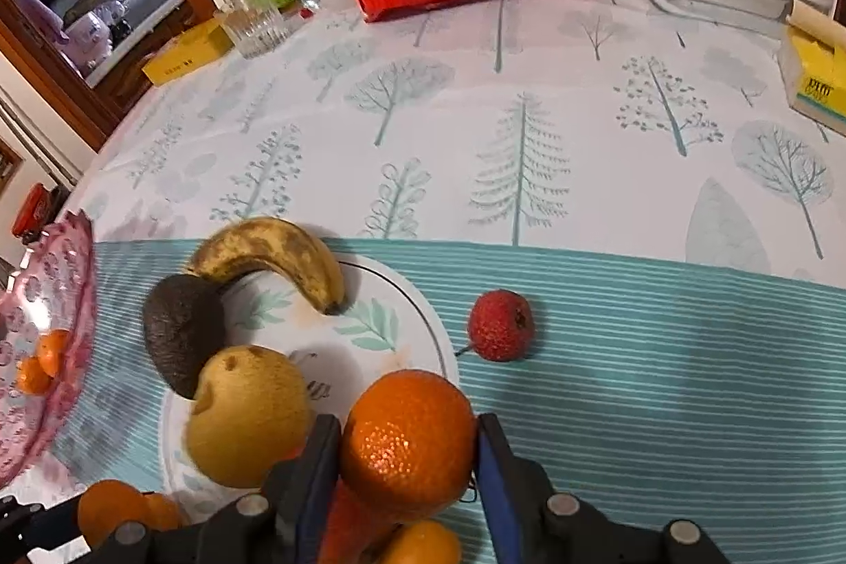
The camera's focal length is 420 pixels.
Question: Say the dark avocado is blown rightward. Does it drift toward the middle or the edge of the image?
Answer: The middle.

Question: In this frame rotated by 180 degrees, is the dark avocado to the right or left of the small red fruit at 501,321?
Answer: Right.

